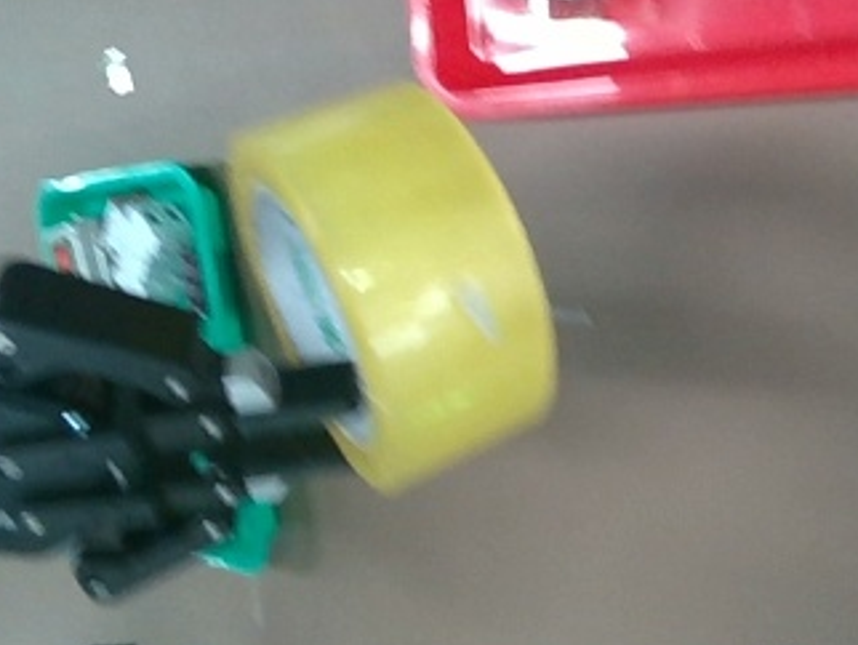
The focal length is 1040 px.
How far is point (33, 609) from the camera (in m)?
1.224
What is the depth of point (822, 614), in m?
0.538
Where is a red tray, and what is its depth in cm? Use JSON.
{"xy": [758, 9], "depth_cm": 48.2}
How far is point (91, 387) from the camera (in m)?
0.315
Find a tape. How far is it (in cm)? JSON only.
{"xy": [385, 243], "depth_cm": 28.3}
